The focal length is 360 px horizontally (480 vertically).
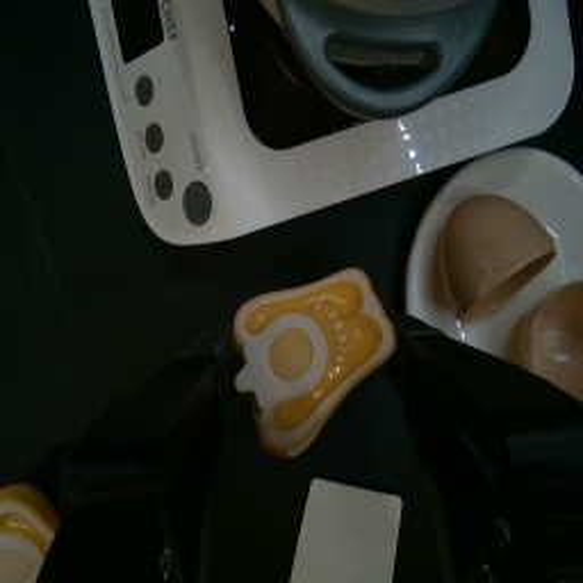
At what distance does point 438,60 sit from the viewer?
0.095m

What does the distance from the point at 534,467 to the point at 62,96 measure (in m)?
0.218

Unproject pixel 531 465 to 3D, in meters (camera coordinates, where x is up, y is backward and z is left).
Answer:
(-0.026, -0.070, -0.048)

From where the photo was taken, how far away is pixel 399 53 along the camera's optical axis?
9.8cm

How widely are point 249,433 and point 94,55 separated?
16.1 centimetres

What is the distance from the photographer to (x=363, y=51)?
0.098 metres

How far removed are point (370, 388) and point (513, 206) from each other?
3.45 inches

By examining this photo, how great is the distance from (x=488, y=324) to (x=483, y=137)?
2.68 inches

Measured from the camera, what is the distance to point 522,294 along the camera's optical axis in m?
0.170

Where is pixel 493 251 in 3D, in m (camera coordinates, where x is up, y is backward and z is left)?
(0.012, -0.137, -0.078)

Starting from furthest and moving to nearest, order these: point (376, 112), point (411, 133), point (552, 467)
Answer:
point (411, 133) → point (376, 112) → point (552, 467)

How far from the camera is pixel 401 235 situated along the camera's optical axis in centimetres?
17.5

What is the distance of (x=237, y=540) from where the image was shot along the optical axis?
182mm

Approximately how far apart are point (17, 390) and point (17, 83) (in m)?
0.116

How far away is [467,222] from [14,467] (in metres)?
0.233

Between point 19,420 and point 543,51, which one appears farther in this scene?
point 19,420

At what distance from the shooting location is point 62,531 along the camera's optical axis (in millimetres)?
69

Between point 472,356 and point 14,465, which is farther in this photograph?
point 14,465

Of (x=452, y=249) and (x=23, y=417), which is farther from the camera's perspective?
(x=23, y=417)

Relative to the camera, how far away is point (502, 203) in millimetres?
144

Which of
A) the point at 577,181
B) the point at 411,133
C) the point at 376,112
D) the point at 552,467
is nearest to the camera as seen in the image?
the point at 552,467

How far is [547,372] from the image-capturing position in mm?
162

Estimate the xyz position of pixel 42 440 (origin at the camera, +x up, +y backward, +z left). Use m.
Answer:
(-0.056, -0.180, 0.126)
